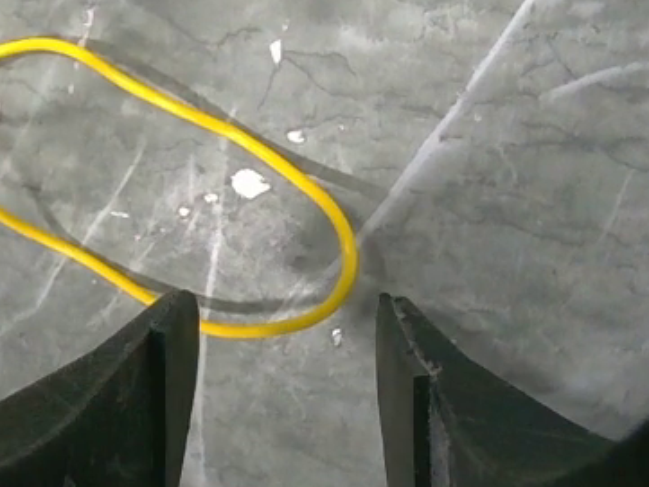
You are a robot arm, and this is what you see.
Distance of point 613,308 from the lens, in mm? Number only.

144

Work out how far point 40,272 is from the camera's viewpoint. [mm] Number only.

199

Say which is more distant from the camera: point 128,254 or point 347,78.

point 128,254

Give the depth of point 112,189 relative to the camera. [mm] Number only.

183

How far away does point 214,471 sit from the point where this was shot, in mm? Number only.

192

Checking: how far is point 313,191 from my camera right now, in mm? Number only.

161

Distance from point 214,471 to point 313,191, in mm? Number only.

77

